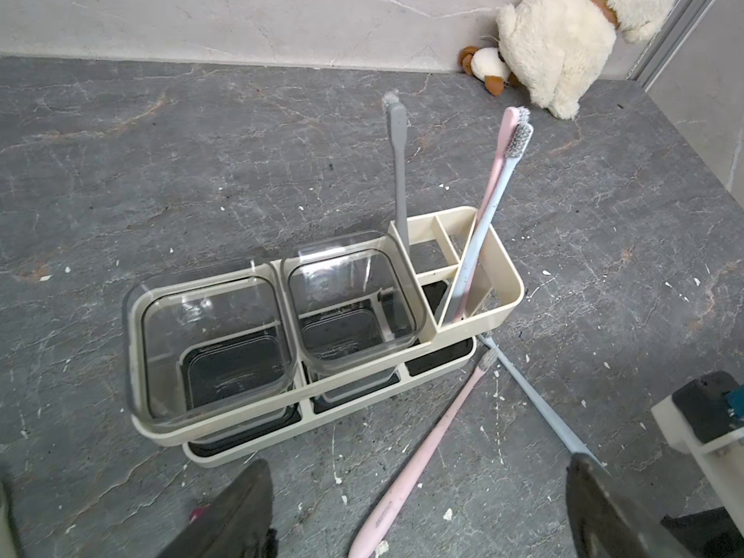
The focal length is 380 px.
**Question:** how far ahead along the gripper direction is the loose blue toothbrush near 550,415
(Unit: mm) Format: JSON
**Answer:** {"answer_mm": 181}

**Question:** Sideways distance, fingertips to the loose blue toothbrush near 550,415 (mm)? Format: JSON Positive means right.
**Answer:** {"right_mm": 115}

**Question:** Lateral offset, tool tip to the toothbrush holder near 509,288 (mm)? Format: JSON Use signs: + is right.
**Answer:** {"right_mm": 63}

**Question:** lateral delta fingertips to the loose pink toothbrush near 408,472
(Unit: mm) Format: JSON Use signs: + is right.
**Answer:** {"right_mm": -10}

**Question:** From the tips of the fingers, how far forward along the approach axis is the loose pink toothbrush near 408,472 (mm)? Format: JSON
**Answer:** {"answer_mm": 125}

